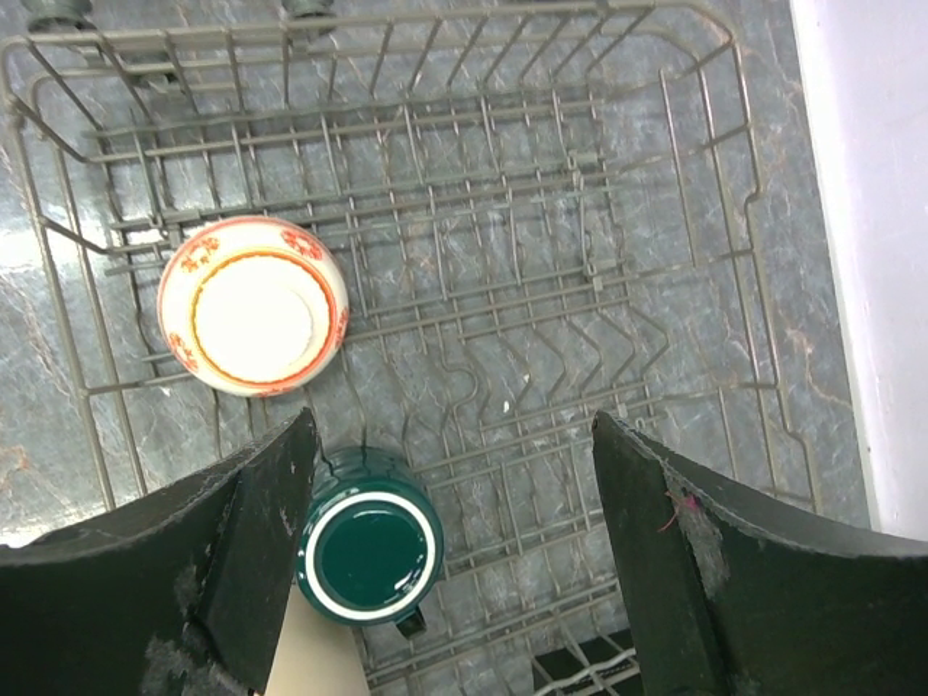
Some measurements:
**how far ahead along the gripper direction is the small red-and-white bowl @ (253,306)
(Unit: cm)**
13.5

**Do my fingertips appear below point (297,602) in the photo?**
no

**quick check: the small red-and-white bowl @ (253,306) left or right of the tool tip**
left

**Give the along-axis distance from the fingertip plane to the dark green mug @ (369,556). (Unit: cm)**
3.2

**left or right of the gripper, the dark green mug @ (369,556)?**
left

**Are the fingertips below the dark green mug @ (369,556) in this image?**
no

